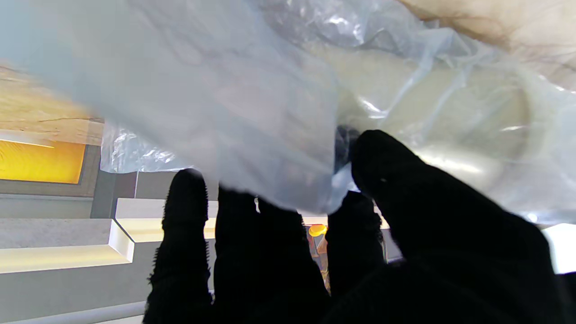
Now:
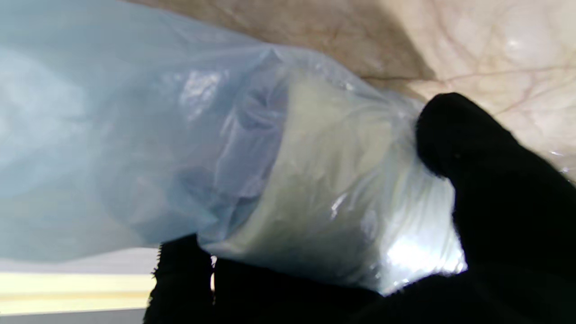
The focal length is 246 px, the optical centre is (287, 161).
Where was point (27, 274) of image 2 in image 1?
[142, 219]
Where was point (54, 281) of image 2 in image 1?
[158, 223]
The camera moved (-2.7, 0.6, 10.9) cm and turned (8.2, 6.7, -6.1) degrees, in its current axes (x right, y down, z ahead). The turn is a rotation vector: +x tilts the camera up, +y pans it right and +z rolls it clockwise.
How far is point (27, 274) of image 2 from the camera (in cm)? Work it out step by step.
In image 1: (142, 219)
Lens distortion: too large to triangulate
Estimated depth ≈ 24.7 cm
